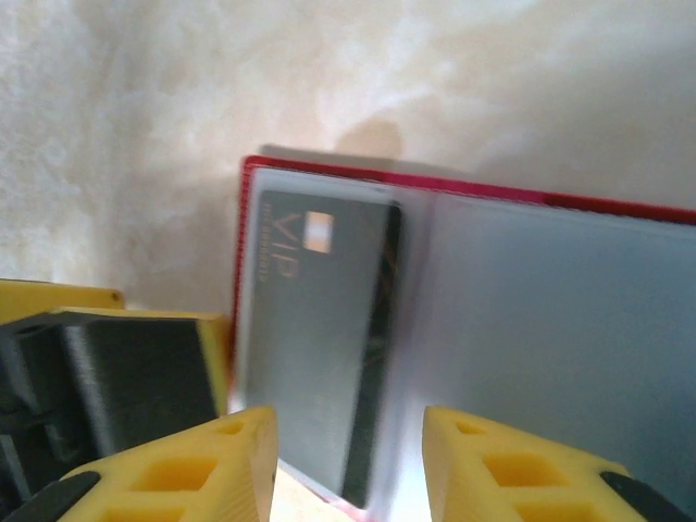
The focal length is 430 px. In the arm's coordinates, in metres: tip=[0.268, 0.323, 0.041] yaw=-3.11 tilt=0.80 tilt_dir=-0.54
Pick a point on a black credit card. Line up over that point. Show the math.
Black credit card: pixel (327, 250)
Where the gripper would land: (412, 396)
Gap right in the image ≈ -0.024 m
Gap up in the image ≈ 0.039 m
Image right, in the arm's axes = (cos(yaw), sin(yaw)) = (cos(-3.11), sin(-3.11)) = (-1.000, -0.032)
Image up, in the arm's axes = (-sin(yaw), cos(yaw)) = (0.032, -1.000)
Move = gap right × image right + gap up × image up = -0.024 × (-1.000, -0.032) + 0.039 × (0.032, -1.000) = (0.025, -0.038) m
Target = tip + move = (0.268, 0.323) + (0.025, -0.038) = (0.293, 0.285) m
Length of the move = √(0.025² + (-0.038)²) = 0.045 m
Lined up already (within 0.02 m)? 0.045 ≥ 0.02, so no
